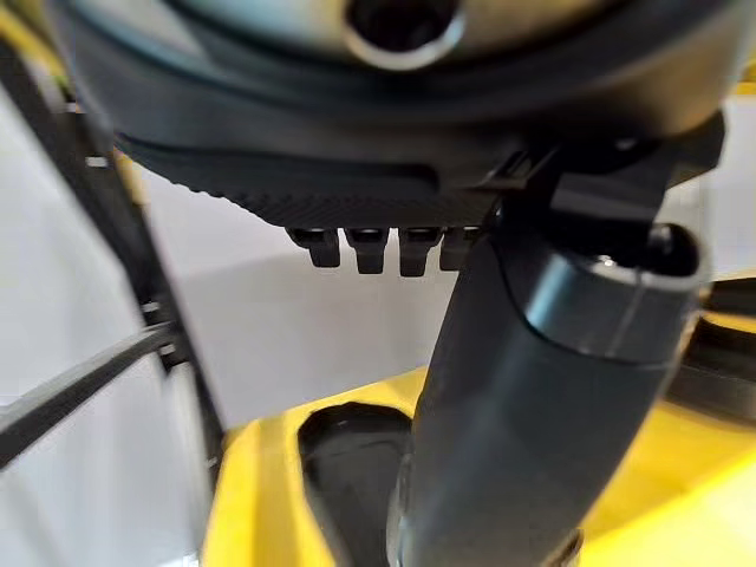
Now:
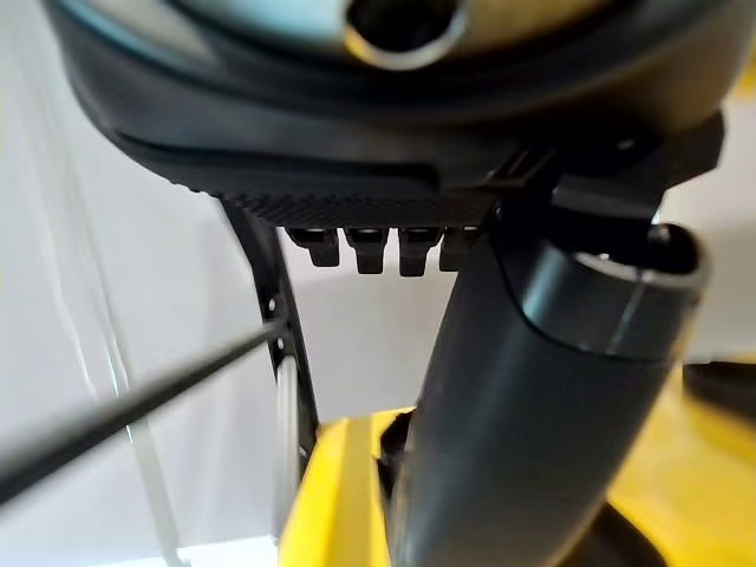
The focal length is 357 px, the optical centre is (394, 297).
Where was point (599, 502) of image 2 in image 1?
on the gripper
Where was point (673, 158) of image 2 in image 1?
on the gripper
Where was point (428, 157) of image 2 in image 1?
on the gripper
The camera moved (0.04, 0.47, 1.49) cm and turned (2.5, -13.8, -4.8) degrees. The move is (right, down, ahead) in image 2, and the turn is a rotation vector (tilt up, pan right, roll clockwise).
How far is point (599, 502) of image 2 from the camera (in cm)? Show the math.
In image 1: it moves with the camera, so can't triangulate
Estimated depth ~ 6.9 cm
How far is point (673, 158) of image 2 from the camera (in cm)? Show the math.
In image 1: it moves with the camera, so can't triangulate
Estimated depth ~ 5.3 cm
